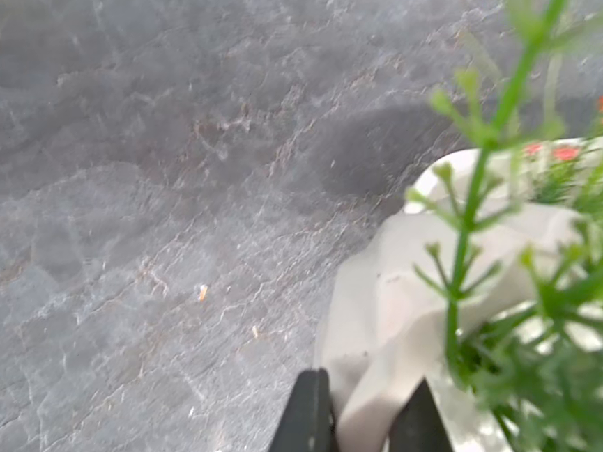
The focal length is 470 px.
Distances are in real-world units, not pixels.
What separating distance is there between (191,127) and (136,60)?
0.062 meters

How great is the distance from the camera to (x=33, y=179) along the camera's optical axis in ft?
1.021

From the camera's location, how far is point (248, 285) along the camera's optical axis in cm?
31.9

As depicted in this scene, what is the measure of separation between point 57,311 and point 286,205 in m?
0.159

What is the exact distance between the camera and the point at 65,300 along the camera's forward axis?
0.943ft

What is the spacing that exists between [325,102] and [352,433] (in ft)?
1.119

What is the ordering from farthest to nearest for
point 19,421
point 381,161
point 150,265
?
point 381,161 > point 150,265 > point 19,421

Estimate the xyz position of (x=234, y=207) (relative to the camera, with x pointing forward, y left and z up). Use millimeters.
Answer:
(339, 46, 11)

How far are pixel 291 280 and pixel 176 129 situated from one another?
131 mm

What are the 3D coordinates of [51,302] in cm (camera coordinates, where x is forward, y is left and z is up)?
(28.5, 14.4, -4.3)

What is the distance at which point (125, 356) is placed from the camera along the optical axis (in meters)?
0.284

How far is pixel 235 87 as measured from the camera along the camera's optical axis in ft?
1.236

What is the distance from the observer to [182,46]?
1.240 feet

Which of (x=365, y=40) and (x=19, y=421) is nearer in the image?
(x=19, y=421)

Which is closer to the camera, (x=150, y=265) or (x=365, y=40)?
(x=150, y=265)

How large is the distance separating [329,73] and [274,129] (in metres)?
0.077

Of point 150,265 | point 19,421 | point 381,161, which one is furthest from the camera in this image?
point 381,161

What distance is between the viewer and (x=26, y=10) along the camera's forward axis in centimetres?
35.6

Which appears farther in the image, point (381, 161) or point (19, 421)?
point (381, 161)

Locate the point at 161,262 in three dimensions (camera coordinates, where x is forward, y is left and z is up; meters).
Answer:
(0.310, 0.089, -0.023)

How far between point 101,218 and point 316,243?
0.468ft

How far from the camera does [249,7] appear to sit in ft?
1.344

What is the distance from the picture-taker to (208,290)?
311 millimetres
